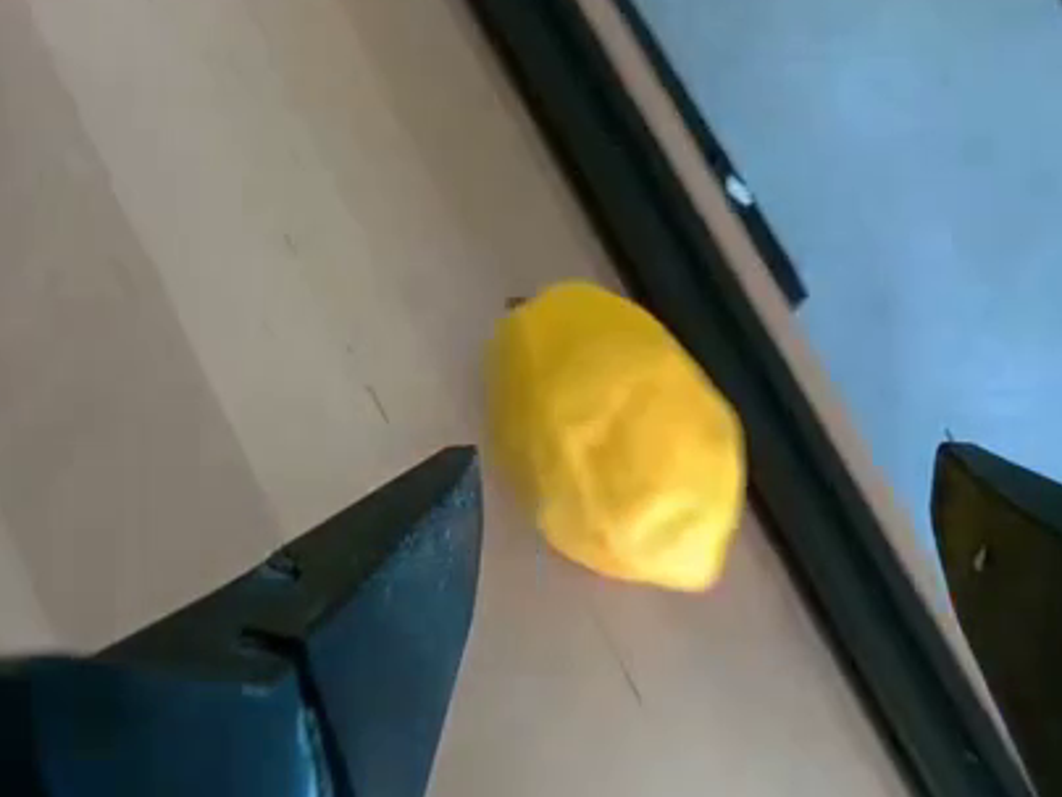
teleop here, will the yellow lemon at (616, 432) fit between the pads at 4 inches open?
yes

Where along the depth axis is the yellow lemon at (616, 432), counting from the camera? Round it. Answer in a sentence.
The yellow lemon at (616, 432) sits about 6 inches away.

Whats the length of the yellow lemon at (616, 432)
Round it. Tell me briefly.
About 3 inches.

